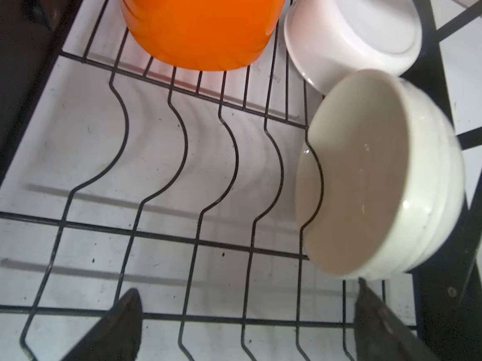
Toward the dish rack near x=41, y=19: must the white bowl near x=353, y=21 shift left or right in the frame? left
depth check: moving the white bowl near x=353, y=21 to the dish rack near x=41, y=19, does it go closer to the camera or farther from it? closer
